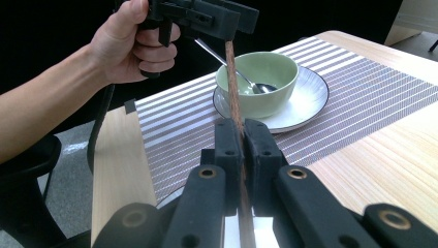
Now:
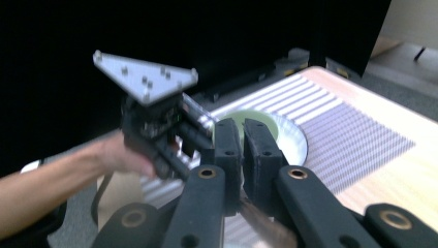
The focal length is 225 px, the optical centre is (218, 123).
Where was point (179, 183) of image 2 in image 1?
[183, 127]
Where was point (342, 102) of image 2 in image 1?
[366, 59]
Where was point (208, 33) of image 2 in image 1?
hidden
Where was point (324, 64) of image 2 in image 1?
hidden
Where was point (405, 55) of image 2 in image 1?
[419, 46]
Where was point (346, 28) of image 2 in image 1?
[361, 11]
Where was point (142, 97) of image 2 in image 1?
out of view
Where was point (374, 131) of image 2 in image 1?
[400, 82]
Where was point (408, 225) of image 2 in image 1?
on the gripper
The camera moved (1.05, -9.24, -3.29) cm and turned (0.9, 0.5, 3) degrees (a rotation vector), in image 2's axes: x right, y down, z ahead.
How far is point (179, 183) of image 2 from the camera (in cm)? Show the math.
In image 1: (183, 127)
Lens distortion: small
Corrected for the turn = (183, 127) rotated by (-0.9, -0.5, -3) degrees = (181, 132)
Disparity in y = 132 - 183 = -51 px
Pixels from centre = 132 - 123 = 9 px
Depth = (focal length * move down - pixels from centre * move ahead) / disparity = (225 * (-9.24) - 9 * (-3.29)) / (-51) = (-2079 - (-29.61)) / (-51) = -2049.39 / (-51) = 40.2 cm
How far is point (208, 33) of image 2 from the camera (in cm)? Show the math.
In image 1: hidden, so can't triangulate
Estimated depth: about 128.3 cm
